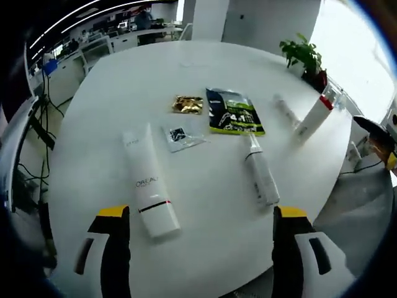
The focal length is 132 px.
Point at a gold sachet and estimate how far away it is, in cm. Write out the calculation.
Position in the image: (188, 104)
Edge pixels: (172, 104), (202, 105)
Size in the image = √((202 - 172)² + (105 - 104)²) = 30 px
True size ≈ 6.6 cm
Depth = focal length · true size / size in the image = 132 · 6.6 / 30 = 29.0 cm
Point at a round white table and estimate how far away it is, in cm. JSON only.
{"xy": [124, 80], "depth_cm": 33.0}
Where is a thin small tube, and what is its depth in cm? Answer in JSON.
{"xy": [285, 110], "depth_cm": 29.4}
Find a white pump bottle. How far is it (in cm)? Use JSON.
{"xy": [260, 171], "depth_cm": 17.7}
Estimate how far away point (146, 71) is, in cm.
36.7
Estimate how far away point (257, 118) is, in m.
0.273
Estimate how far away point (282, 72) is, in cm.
57.1
